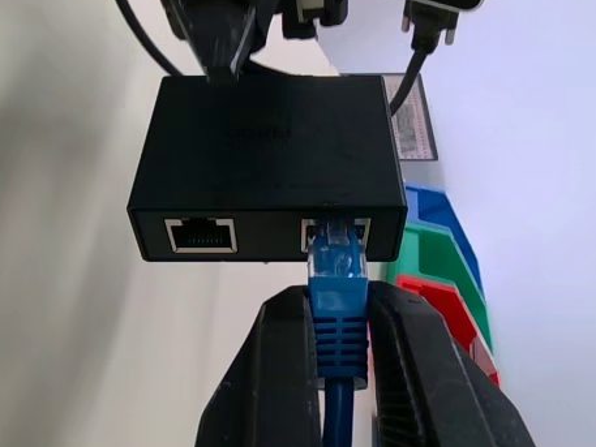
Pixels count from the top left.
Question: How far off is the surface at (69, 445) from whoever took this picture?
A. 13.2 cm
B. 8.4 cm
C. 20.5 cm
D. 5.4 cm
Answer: C

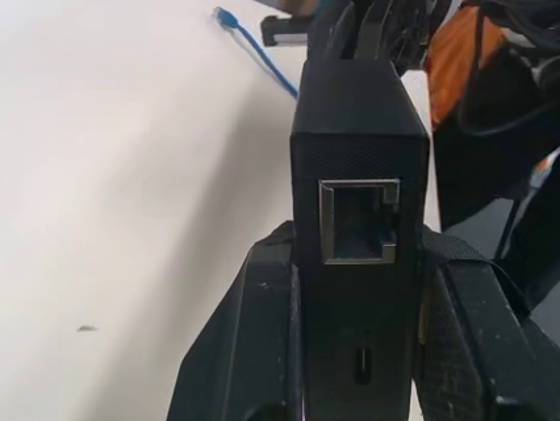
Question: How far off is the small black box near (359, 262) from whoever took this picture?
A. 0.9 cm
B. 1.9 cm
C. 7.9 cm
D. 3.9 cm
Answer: C

